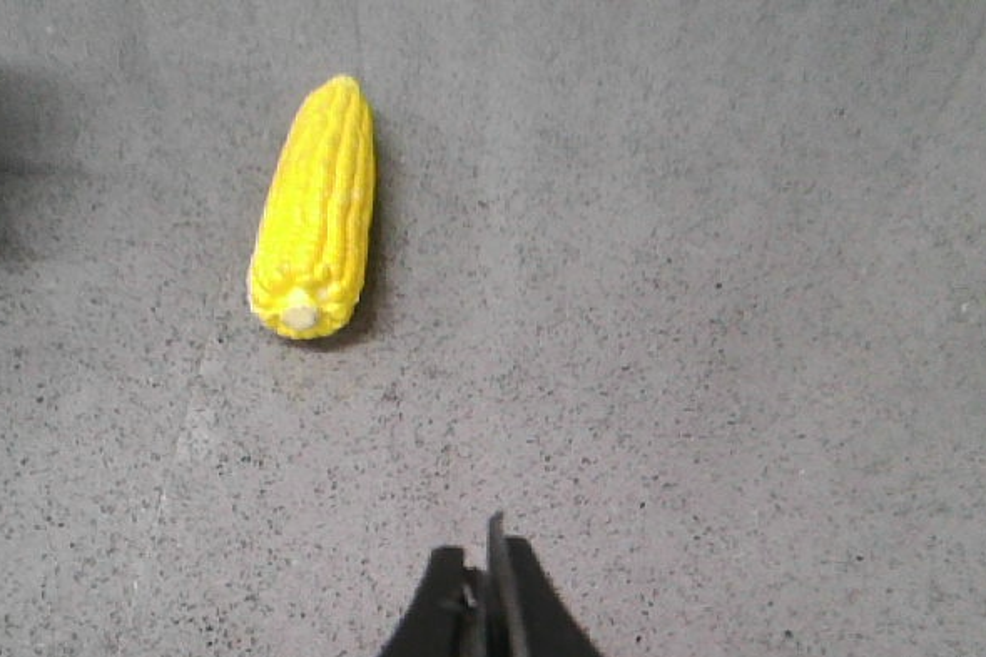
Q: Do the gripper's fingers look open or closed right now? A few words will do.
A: Closed, or very nearly
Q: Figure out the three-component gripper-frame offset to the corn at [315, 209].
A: Reaching the corn at [315, 209] means the fingers travel 7.0 centimeters to the left, 1.6 centimeters up and 25.7 centimeters forward.
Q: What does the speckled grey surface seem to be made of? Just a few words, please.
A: Stone or concrete
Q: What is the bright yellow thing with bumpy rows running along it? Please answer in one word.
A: Corn
